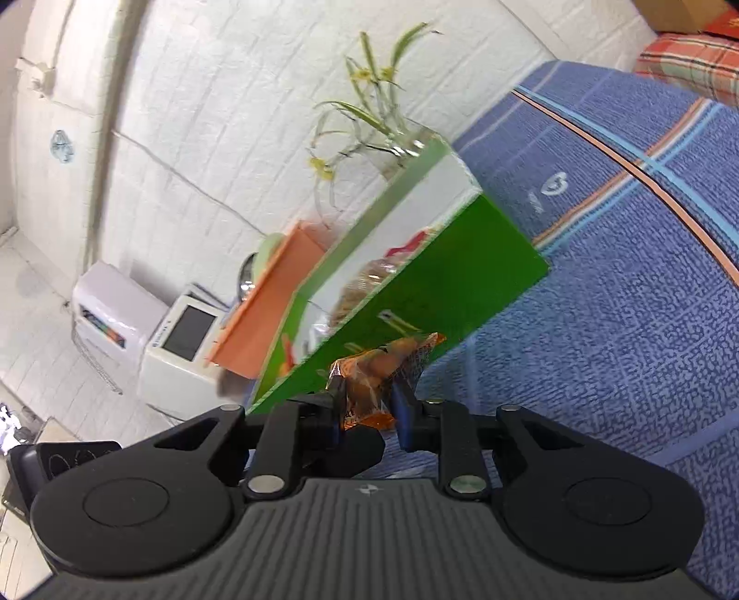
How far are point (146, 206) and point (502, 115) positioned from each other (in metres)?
0.827

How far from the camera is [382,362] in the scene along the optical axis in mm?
143

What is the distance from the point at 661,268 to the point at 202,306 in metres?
0.973

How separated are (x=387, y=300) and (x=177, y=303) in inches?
33.39

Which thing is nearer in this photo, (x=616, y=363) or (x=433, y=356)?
(x=616, y=363)

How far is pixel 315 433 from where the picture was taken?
9.1cm

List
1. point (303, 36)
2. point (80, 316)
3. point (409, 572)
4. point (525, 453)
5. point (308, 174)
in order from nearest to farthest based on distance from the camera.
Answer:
point (409, 572)
point (525, 453)
point (303, 36)
point (308, 174)
point (80, 316)

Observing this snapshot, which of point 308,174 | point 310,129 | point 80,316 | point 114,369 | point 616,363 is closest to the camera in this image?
point 616,363

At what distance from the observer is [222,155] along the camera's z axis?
0.618 metres

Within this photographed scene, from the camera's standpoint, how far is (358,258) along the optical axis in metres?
0.425

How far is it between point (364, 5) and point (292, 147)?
299mm

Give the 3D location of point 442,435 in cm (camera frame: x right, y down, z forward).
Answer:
(1.7, 3.2, 7.6)

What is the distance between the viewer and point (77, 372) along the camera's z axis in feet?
2.930

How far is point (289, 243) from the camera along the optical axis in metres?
0.578

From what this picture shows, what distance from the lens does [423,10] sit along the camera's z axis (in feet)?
1.282

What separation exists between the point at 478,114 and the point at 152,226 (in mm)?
816

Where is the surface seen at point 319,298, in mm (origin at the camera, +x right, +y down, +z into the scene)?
(-69, -2, 465)

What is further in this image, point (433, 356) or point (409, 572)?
point (433, 356)

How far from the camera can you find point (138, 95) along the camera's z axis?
20.68 inches

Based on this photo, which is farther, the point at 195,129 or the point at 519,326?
the point at 195,129

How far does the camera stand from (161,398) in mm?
896

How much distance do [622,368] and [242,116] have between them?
0.681 metres

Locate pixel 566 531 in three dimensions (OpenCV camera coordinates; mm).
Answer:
(31, 37, 39)
